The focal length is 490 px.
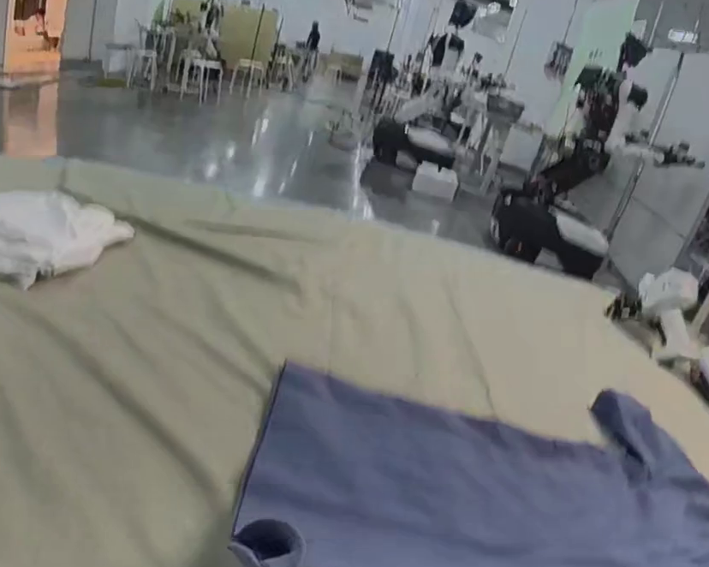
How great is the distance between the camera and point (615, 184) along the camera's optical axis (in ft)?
11.47

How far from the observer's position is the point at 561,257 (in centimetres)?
264.3

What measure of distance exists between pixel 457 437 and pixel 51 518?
39.2 centimetres

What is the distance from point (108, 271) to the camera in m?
0.58

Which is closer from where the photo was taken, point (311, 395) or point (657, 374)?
point (311, 395)

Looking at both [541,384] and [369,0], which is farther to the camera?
[369,0]

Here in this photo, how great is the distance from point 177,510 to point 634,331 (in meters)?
1.02

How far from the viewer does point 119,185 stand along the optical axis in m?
0.88

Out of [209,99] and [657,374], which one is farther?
[209,99]

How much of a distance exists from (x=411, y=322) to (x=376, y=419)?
9.05 inches

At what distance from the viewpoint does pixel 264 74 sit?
20.236 ft

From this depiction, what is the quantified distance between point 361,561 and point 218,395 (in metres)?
0.21

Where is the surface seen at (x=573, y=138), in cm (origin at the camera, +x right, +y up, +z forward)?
(127.1, 87.5, 262.0)

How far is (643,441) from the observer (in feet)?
1.83

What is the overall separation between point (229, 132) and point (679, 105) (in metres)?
3.39

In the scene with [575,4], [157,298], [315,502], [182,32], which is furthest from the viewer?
[182,32]

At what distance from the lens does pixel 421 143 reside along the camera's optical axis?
381.4 cm

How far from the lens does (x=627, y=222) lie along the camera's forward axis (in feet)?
10.66

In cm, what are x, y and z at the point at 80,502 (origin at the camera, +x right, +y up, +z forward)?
(-19.9, -15.5, 28.9)

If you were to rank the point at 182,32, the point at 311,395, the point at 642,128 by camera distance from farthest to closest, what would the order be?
the point at 182,32
the point at 642,128
the point at 311,395

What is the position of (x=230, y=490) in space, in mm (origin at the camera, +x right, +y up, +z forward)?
(-95, -160, 345)

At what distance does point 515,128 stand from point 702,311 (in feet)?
10.31

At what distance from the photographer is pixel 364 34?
640.6 cm
